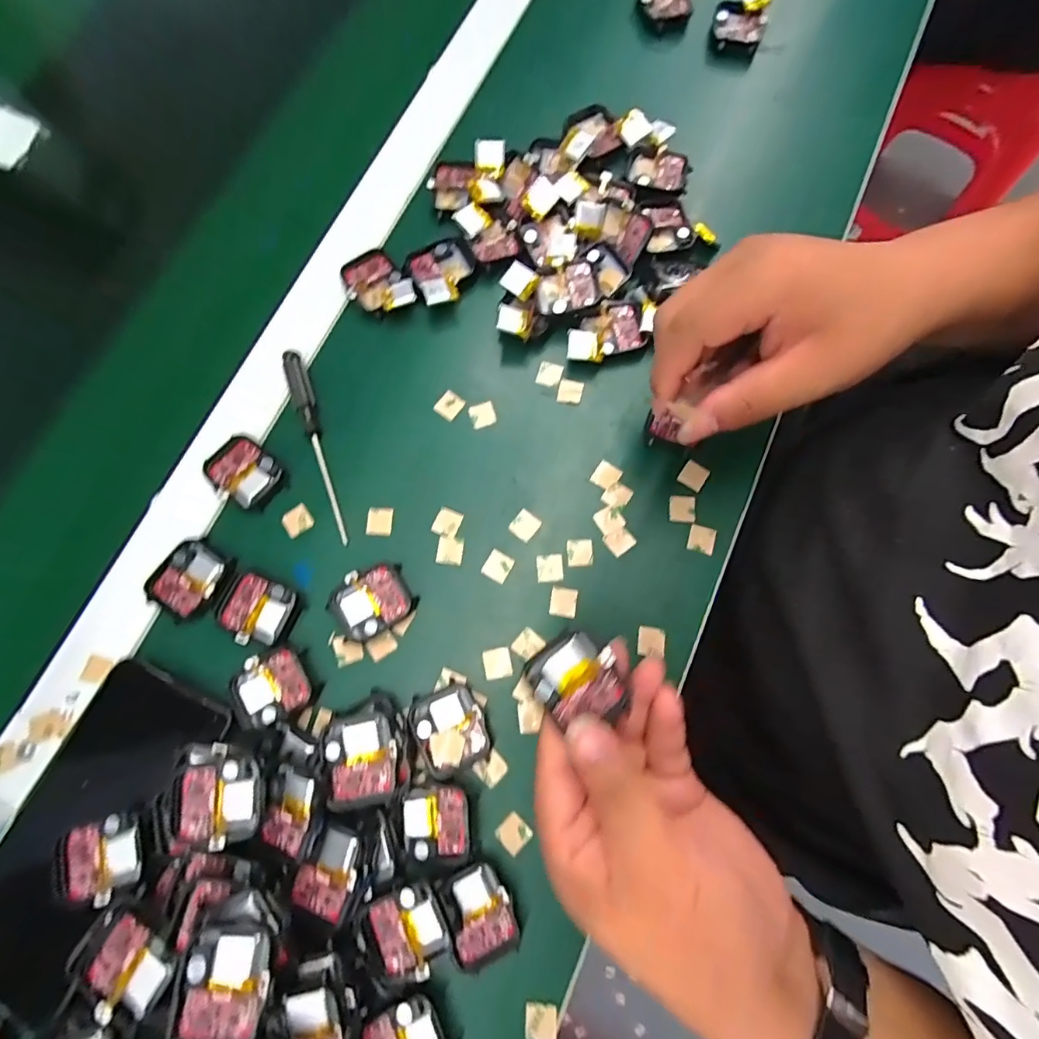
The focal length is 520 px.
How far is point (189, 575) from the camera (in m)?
0.305
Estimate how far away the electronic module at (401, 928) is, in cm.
25.7
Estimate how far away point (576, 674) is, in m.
0.227
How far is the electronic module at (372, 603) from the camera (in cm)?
30.5
